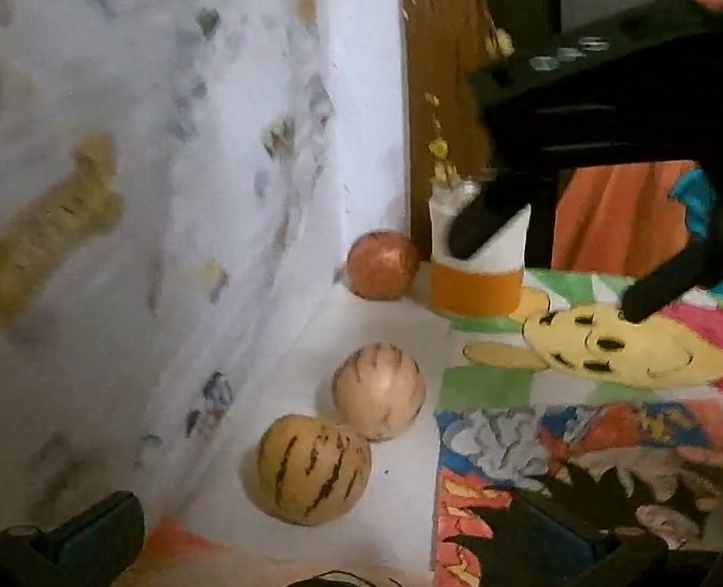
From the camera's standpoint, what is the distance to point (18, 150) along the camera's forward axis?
0.116 meters

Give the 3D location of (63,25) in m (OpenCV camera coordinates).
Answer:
(-0.077, -0.074, 0.125)

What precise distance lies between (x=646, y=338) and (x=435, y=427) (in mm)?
224

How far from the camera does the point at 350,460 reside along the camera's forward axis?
9.25 inches

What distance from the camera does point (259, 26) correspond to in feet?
0.871

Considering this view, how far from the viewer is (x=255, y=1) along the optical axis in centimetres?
26.3

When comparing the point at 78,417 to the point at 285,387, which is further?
the point at 285,387

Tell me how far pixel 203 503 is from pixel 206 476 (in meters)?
0.021

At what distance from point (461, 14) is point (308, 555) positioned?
458mm

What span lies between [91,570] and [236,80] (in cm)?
22.6

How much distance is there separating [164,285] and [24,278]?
8.2 cm

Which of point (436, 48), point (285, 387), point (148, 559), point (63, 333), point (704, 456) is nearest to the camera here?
point (63, 333)

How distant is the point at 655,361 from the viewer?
0.392 m

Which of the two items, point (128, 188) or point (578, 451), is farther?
point (578, 451)

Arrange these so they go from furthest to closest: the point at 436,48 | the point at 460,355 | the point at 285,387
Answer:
the point at 436,48
the point at 460,355
the point at 285,387

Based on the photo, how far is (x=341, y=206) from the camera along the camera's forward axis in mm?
547

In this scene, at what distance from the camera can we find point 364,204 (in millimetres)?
554

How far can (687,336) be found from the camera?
0.427m

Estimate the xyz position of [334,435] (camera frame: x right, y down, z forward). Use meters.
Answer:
(-0.011, 0.060, 0.238)

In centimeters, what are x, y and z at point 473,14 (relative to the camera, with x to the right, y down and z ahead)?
(10.5, -25.8, 47.2)

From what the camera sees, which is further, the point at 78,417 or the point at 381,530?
the point at 381,530

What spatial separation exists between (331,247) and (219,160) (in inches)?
10.74

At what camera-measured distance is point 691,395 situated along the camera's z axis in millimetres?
313
